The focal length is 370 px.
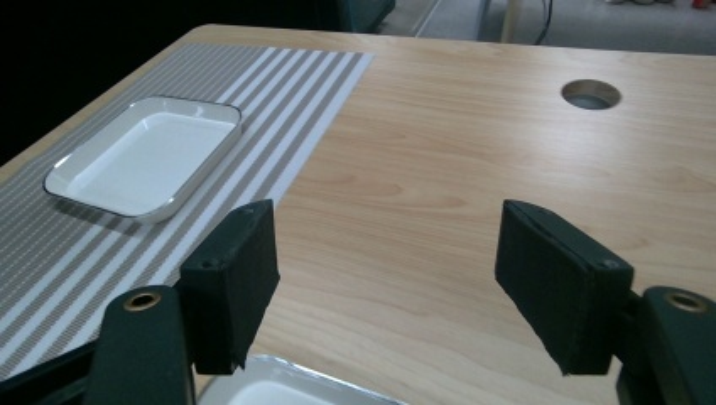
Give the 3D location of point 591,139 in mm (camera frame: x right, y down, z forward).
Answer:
(194, -52, 302)

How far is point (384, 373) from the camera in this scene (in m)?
0.21

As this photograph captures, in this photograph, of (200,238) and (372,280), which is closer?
(372,280)

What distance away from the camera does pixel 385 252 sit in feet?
0.84

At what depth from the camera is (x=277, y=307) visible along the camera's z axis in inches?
9.48

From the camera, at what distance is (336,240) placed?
270 millimetres

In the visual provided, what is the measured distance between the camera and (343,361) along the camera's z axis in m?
0.21

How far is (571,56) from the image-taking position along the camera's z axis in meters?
0.38

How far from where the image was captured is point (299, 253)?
0.27 meters

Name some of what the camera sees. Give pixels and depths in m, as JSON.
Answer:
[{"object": "table", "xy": [473, 152], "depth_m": 0.310}]

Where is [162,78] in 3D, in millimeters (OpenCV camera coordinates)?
(-251, -160, 471)

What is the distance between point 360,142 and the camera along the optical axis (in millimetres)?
338

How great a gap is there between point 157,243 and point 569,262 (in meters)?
0.30

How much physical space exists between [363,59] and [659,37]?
5.745 ft

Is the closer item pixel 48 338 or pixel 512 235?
pixel 512 235

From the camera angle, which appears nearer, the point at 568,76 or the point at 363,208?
the point at 363,208

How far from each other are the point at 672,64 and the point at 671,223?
0.675ft

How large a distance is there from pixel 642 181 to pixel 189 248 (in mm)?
343
